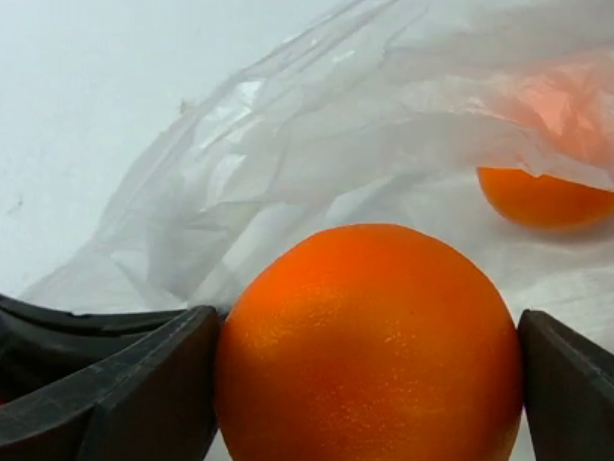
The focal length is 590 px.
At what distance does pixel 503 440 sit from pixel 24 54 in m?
0.627

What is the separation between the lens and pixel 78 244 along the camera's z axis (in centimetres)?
50.0

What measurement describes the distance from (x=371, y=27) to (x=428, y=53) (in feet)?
0.157

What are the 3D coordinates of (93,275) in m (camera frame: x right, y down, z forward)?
(-0.164, 0.035, 0.478)

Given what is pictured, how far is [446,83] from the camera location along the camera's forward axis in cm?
33.7

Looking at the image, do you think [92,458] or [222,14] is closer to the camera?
[92,458]

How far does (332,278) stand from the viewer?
0.125m

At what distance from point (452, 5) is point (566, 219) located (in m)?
0.159

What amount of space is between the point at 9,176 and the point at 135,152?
0.165m

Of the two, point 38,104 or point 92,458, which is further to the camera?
point 38,104

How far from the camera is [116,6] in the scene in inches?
21.69

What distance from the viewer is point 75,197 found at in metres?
0.516

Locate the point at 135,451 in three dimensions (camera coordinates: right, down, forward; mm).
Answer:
(-28, 36, 99)

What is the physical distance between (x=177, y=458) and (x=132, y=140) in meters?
0.410

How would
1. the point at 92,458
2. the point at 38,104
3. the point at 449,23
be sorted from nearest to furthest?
the point at 92,458 < the point at 449,23 < the point at 38,104

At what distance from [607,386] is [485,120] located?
248 millimetres

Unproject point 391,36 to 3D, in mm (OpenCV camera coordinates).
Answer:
(53, -121, 367)

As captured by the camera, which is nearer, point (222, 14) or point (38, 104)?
point (222, 14)

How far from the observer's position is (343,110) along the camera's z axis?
373 millimetres

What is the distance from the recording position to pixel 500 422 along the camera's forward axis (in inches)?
4.72

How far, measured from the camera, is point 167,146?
46.8 cm

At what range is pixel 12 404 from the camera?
0.303 feet

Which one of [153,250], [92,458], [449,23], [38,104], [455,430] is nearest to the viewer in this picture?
[92,458]
